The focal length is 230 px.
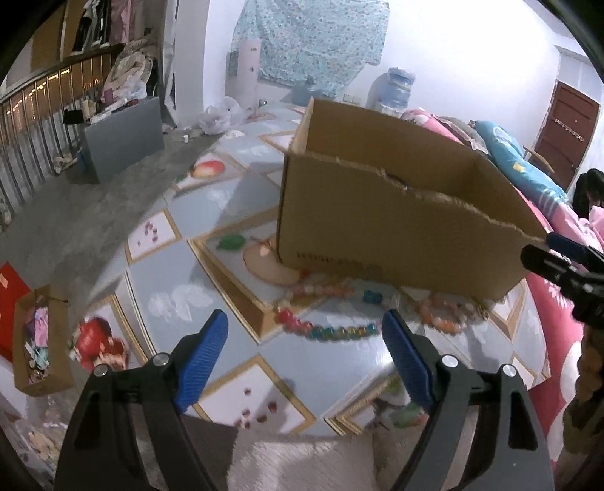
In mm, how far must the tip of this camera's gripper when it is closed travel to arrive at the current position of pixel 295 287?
78

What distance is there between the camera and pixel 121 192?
0.994 metres

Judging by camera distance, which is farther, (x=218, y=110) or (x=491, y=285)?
(x=218, y=110)

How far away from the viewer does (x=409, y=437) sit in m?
0.134

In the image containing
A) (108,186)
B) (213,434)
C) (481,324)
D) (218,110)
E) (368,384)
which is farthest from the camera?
(218,110)

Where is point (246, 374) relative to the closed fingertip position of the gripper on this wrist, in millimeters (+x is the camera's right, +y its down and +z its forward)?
(-42, 57, 26)

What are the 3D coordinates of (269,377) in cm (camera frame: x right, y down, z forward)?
(-2.5, 9.4, 15.9)

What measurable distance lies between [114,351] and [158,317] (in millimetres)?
56

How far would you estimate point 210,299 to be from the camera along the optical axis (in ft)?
0.635

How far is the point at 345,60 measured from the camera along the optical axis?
1.537 meters

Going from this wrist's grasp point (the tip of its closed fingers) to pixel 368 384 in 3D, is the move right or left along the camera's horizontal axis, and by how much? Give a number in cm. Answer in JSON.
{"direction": "right", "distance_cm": 5.4}

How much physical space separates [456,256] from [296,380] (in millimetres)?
175

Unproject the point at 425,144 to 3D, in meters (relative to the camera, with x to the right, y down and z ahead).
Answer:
(0.189, -0.170, 0.293)

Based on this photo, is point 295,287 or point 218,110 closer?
point 295,287

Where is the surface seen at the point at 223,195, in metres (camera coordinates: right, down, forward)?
(-0.104, -0.078, 0.289)

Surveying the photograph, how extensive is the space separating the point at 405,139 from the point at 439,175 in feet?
0.301

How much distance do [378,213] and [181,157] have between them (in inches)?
59.93

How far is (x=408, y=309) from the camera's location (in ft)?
0.690

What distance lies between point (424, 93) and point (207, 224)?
2355 millimetres

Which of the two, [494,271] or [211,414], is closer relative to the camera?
[211,414]

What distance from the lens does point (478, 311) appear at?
0.211 m

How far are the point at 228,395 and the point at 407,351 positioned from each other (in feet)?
0.434

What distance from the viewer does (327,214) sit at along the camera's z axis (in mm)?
171

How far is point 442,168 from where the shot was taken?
0.316 metres

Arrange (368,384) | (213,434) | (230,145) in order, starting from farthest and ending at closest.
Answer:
1. (230,145)
2. (368,384)
3. (213,434)

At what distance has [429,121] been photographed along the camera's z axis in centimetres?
72.7

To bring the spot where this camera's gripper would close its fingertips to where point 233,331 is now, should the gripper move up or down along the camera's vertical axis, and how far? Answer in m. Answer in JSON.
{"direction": "down", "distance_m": 0.029}
